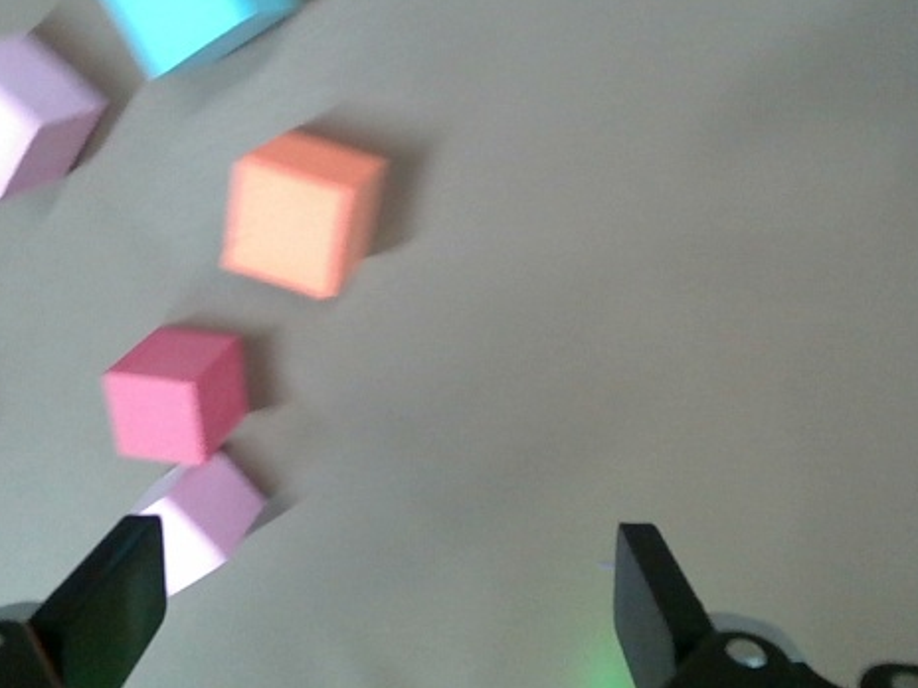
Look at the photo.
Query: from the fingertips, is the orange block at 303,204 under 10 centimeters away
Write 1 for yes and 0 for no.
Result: 0
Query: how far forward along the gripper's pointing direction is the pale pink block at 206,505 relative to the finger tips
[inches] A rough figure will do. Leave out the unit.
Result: 13
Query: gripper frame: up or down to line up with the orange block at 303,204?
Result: up
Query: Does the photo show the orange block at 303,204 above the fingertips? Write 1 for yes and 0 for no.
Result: 1
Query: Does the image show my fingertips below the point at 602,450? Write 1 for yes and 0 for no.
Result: 1
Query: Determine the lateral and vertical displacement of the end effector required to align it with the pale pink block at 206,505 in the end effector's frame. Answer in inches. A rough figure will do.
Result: 6 left / 5 down
